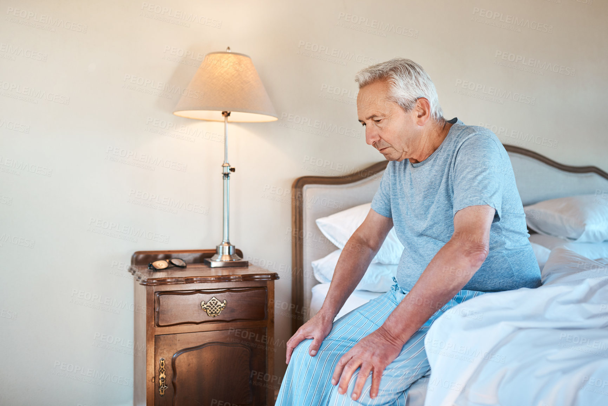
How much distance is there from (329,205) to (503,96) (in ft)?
3.95

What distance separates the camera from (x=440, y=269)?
1.01m

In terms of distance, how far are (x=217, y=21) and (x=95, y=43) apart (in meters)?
0.55

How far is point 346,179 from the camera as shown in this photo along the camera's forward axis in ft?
7.55

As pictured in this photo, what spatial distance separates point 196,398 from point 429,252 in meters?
1.05

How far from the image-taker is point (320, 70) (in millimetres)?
2320

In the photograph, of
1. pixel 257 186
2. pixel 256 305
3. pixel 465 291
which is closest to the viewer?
pixel 465 291

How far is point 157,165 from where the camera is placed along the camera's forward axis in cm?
211

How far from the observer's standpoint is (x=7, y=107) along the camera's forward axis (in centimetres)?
193

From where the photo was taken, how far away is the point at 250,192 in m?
2.23

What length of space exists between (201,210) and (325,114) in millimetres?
770

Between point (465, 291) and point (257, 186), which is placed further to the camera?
point (257, 186)

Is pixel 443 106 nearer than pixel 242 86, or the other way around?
pixel 242 86

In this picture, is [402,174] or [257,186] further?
[257,186]

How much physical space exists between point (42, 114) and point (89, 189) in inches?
14.2

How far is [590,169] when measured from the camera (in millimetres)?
2672

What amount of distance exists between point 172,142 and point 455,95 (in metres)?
1.49

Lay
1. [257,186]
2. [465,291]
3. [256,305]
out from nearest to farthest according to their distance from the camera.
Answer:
1. [465,291]
2. [256,305]
3. [257,186]

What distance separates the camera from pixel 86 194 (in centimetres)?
202

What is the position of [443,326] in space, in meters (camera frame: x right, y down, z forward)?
(0.28, 0.25, 0.94)

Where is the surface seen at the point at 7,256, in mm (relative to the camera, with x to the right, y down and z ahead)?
(-1232, 221, 1941)

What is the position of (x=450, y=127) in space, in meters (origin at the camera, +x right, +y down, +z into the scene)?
(0.40, -0.21, 1.27)

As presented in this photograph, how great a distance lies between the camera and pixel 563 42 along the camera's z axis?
8.84 feet
